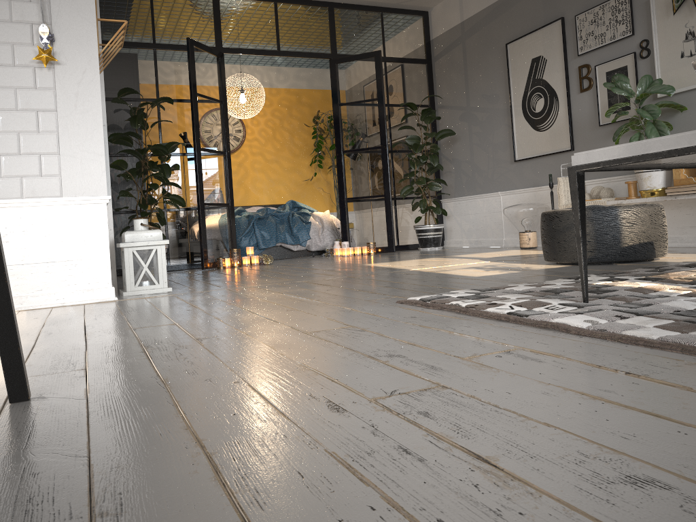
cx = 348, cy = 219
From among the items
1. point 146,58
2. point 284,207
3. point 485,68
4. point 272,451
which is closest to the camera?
point 272,451

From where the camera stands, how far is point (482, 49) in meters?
6.67

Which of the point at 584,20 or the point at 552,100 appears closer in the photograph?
the point at 584,20

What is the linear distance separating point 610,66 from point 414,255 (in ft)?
8.10

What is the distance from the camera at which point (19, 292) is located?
10.6 feet

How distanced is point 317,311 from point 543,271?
1575 mm

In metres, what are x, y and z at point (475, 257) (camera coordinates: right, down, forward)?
(1.07, 0.31, 5.05)

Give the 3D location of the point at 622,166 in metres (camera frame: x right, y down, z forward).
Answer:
(0.90, -0.18, 1.98)

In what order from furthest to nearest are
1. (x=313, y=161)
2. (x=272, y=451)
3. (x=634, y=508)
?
(x=313, y=161)
(x=272, y=451)
(x=634, y=508)

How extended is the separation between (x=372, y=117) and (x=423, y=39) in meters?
1.47

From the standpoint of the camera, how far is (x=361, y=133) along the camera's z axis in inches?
274

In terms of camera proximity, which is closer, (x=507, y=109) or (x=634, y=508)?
(x=634, y=508)

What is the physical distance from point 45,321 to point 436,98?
5863 mm

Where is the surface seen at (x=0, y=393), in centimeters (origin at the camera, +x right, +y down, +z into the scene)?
(-78, 39, 135)

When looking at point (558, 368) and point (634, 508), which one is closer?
point (634, 508)

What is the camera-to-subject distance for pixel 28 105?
10.7 ft

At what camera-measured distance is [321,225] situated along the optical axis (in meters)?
7.50

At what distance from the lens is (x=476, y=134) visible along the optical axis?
6.88 m

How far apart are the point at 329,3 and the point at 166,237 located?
3.32 metres

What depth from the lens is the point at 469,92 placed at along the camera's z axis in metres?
6.95

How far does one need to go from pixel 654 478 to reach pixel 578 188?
1.35m

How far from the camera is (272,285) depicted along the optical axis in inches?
145

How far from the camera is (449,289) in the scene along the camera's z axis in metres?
2.78
